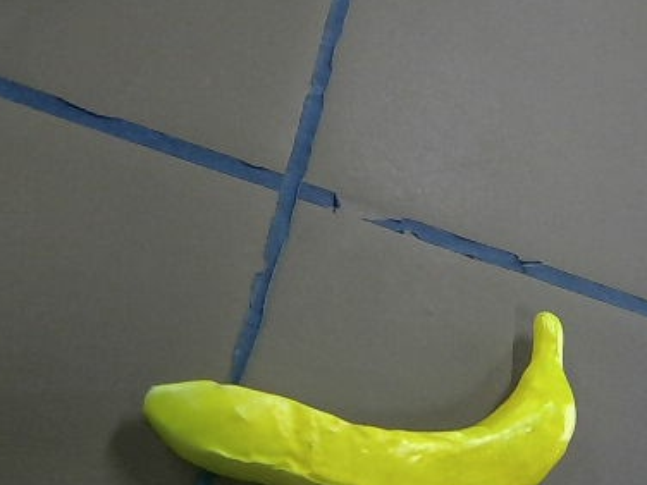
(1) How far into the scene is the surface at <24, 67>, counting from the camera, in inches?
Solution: approximately 14.7 in
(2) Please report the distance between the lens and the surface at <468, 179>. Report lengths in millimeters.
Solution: approximately 421 mm
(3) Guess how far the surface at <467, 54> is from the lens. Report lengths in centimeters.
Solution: approximately 45.9 cm
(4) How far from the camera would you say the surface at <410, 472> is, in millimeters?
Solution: approximately 320 mm
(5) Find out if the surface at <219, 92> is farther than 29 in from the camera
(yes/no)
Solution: no
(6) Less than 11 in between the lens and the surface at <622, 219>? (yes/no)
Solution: no
